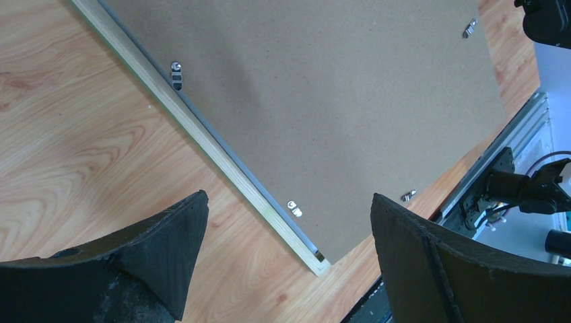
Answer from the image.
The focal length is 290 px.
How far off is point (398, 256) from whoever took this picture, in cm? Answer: approximately 11.1 cm
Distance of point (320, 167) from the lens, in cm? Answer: approximately 32.7 cm
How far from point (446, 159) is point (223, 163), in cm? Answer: approximately 28.1 cm
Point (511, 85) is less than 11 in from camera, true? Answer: no
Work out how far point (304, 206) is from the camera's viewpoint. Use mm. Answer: approximately 336 mm
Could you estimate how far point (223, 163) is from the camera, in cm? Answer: approximately 29.9 cm
